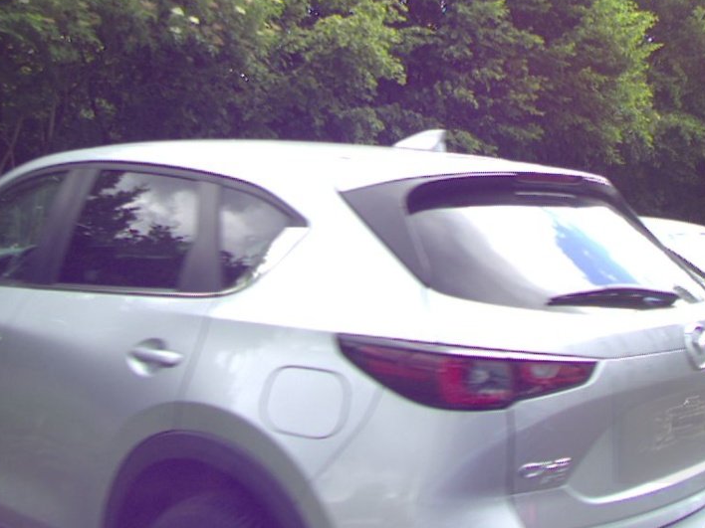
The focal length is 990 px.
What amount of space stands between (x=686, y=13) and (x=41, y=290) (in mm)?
21086

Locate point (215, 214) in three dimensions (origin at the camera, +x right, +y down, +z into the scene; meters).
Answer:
(-0.41, -0.14, 2.89)

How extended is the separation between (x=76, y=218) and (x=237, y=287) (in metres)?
0.97

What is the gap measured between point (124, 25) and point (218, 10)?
1.08 meters

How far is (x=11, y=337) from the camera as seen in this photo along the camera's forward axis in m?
3.26

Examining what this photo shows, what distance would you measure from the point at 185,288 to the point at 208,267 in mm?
87

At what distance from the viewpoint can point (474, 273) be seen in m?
2.48

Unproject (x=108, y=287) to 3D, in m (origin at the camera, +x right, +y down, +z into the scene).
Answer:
(-0.76, 0.07, 3.02)

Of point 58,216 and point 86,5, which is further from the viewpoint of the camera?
point 86,5

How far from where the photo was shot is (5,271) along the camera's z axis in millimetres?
3648

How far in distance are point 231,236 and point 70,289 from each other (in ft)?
2.28

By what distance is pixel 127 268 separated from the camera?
10.8 feet

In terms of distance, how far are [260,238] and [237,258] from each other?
9cm

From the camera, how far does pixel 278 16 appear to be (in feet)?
44.1

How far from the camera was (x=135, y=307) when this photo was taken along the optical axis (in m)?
2.88

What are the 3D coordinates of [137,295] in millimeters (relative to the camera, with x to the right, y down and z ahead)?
(-630, 88, 2862)

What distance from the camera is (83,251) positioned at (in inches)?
127

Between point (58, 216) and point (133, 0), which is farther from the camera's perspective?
point (133, 0)

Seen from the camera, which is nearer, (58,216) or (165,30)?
(58,216)

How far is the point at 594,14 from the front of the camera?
52.5 feet

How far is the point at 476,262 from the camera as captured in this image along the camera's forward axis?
233 centimetres
